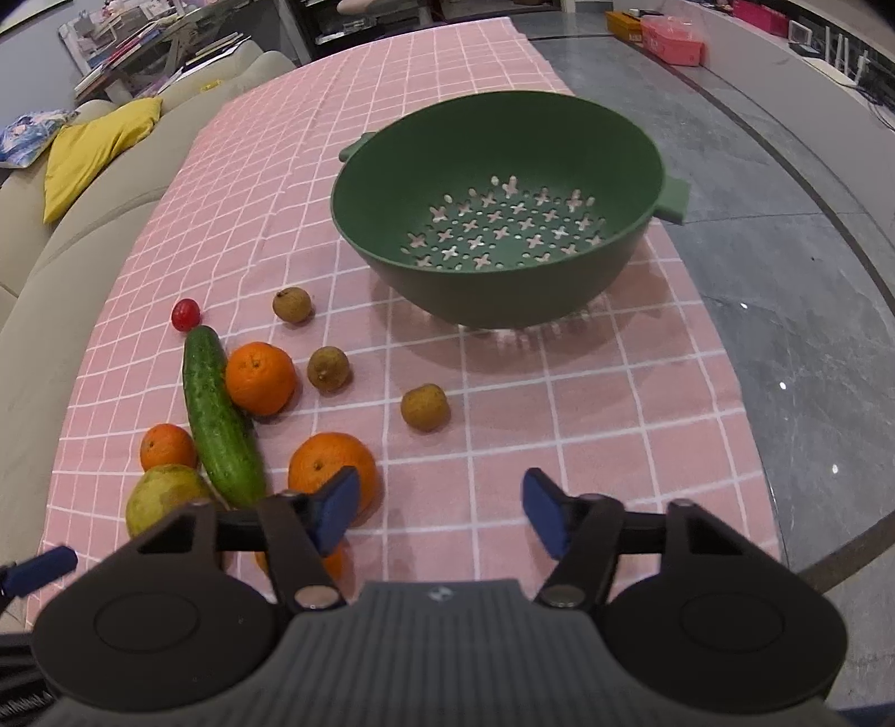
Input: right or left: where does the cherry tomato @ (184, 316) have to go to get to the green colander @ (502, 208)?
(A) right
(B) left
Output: A
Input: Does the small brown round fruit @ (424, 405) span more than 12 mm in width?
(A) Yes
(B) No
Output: A
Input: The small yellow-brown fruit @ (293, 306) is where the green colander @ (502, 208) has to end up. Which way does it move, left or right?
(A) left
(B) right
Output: A
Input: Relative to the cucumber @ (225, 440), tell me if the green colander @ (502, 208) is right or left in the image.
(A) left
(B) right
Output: B
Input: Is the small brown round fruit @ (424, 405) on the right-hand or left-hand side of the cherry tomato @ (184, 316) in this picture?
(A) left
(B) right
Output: B
